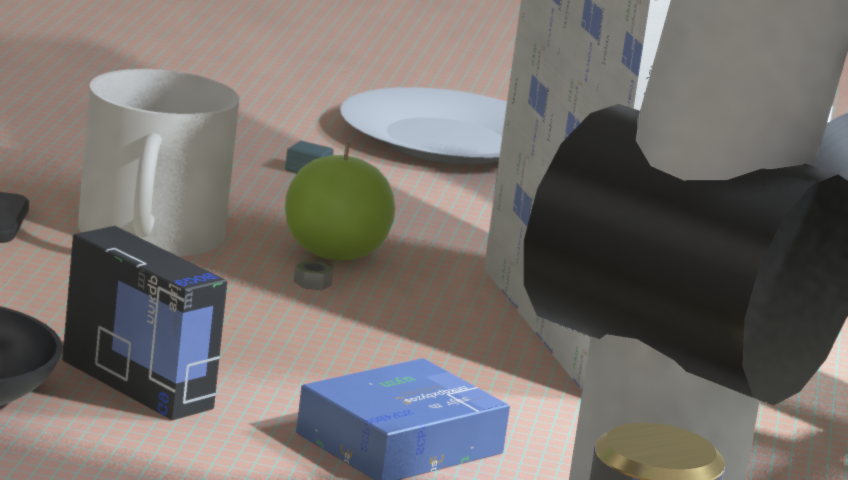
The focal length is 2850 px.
**Pick the nearer of the block at column 304, row 155 and the box at column 402, row 420.**
the box

**Distance, pixel column 200, row 25 to the mug at column 159, row 158 in m?**
approx. 0.50 m

**what's the gap in depth from pixel column 443, row 378 to the plate at column 431, row 122
[m]**
approx. 0.49 m

**Where along the depth axis is the mug at column 159, row 158, counting from the camera in m?**
approx. 1.65 m

**Is pixel column 801, row 269 set back farther from the camera than pixel column 355, row 149? Return a boolean.**
false

**What's the distance from my viewpoint to pixel column 311, row 66 in m?**
approx. 2.07 m

**Of pixel column 766, row 293 and pixel column 200, row 25, which sits deeper in the scene?**
pixel column 200, row 25

**how far away is pixel column 74, row 9 from the camera in this shot
[m]**
approx. 2.14 m

